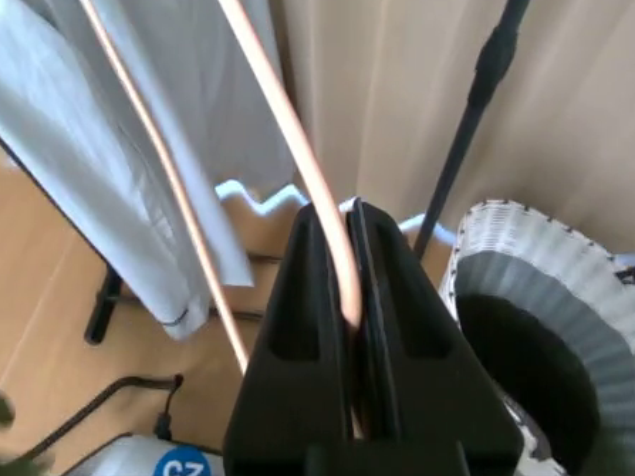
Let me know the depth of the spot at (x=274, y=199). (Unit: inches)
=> The depth is 45.3 in.
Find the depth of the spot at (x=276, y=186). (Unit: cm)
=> 109.4 cm from the camera.
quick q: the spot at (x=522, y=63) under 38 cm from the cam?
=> nope
